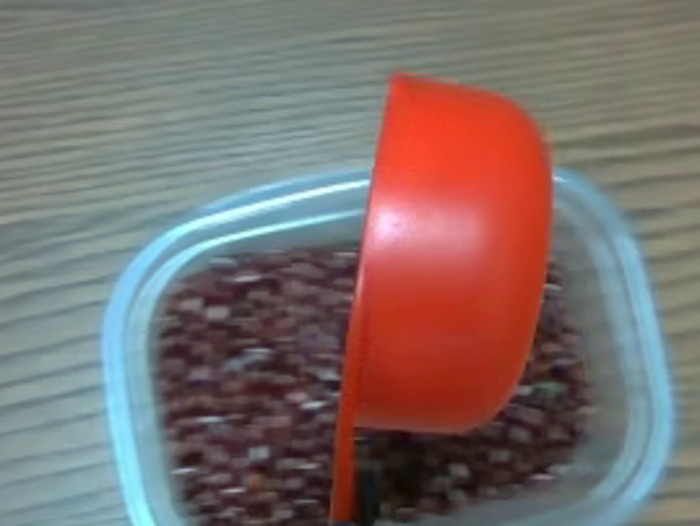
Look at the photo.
**Question:** Please estimate how far pixel x=654, y=376 lies from pixel x=102, y=217. Measure in centimetres. Just the number.
**Answer:** 20.1

**Question:** closest to cam between pixel x=102, y=217 and pixel x=248, y=417?
**Answer:** pixel x=248, y=417

**Question:** What's the camera depth reading for pixel x=24, y=71? Measure in centimetres. Just the number.
**Answer:** 32.5

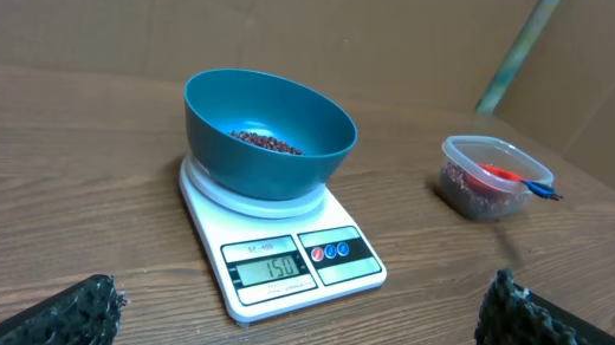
**Question:** Please estimate how far pixel x=99, y=304 lies from pixel x=156, y=197. Measure in centimetres. Just the number.
**Answer:** 29.1

**Question:** closest to cam between pixel x=463, y=78 and pixel x=156, y=197?
**Answer:** pixel x=156, y=197

**Question:** What's the camera depth reading for pixel x=400, y=258? Measure in centimetres. Just the number.
**Answer:** 40.2

